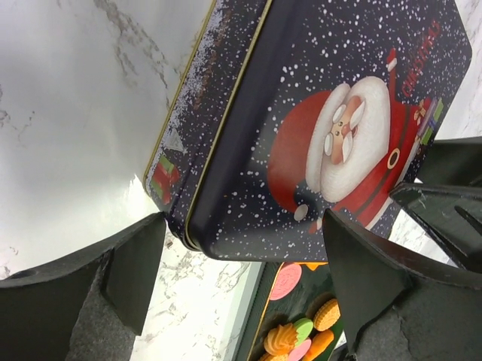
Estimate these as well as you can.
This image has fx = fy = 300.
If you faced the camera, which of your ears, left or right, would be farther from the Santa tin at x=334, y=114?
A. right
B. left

A

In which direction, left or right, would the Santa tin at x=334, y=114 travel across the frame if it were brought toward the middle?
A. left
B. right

A

